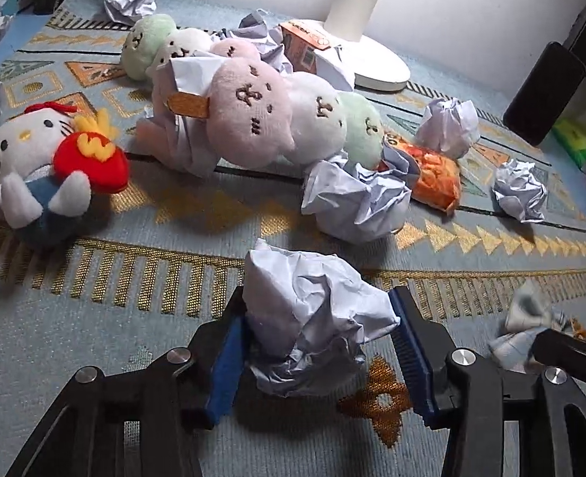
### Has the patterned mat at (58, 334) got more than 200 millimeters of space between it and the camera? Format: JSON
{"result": false}

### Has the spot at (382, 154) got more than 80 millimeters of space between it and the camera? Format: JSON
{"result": true}

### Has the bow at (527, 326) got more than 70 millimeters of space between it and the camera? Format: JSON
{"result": true}

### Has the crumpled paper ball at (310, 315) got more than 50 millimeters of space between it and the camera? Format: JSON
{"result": true}

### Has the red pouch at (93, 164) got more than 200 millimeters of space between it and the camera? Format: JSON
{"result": false}

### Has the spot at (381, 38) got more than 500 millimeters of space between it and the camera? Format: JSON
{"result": false}

